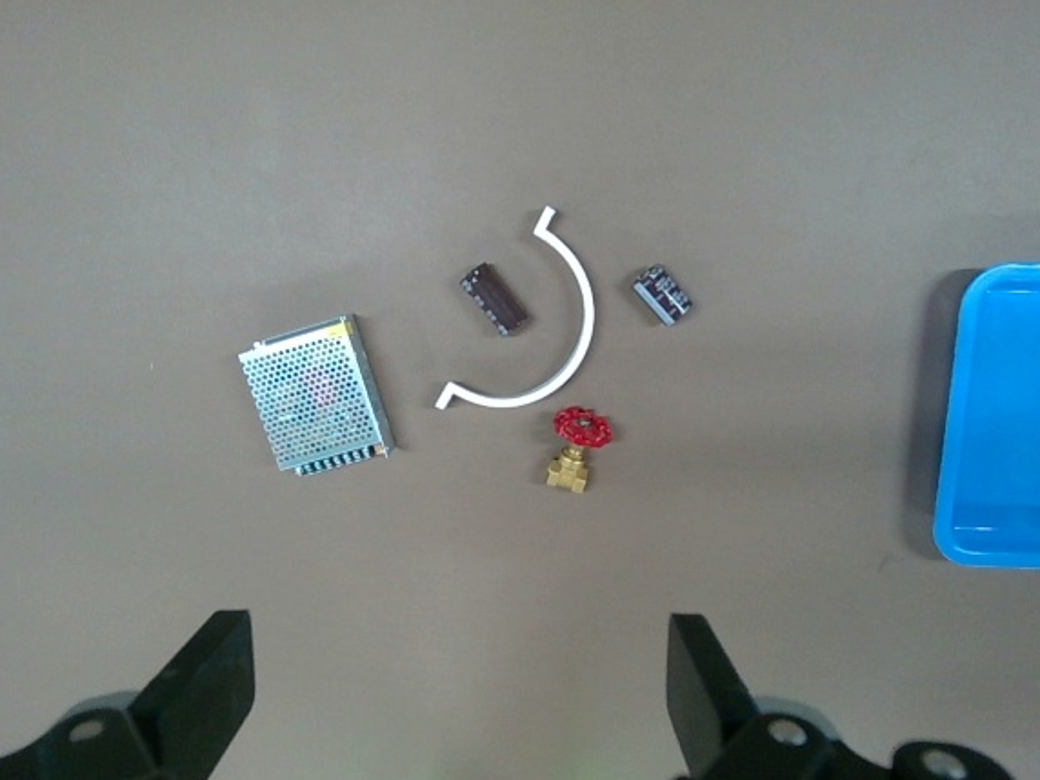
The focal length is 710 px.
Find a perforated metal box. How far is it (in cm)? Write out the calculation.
Pixel: (310, 377)
Edges: (295, 332), (337, 465)
Apparent span = sqrt((337 - 295)^2 + (465 - 332)^2) = 139 px
Physical span ≈ 12.4 cm
Distance = focal length * physical span / apparent span = 710 * 12.4 / 139 = 63.3 cm
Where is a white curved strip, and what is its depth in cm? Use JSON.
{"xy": [544, 233], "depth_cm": 59.4}
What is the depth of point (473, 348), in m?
0.637
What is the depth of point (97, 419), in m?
0.667
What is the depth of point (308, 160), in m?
0.615
